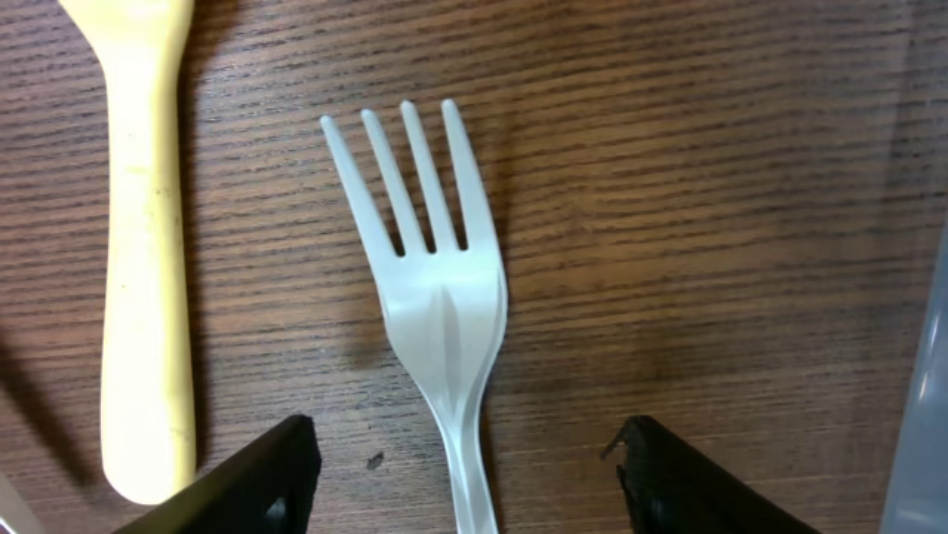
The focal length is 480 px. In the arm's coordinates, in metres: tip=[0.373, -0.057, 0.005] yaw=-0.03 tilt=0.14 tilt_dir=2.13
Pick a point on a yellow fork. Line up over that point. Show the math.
Yellow fork: pixel (134, 28)
Spot straight below the gripper: (476, 397)
Offset right in the picture ≈ -0.062 m
Offset up in the picture ≈ 0.075 m
Picture right, in the arm's axes = (cos(yaw), sin(yaw)) = (cos(-0.03), sin(-0.03)) = (1.000, -0.030)
Picture up, in the arm's axes = (-sin(yaw), cos(yaw)) = (0.030, 1.000)
Move = offset right * picture right + offset up * picture up = -0.062 * (1.000, -0.030) + 0.075 * (0.030, 1.000) = (-0.060, 0.077) m
Goal = tip + move = (0.373, -0.057) + (-0.060, 0.077) = (0.313, 0.020) m
Length of the move = sqrt((-0.060)^2 + 0.077^2) = 0.098 m
Already lined up (within 0.02 m)? 0.098 >= 0.02, so no
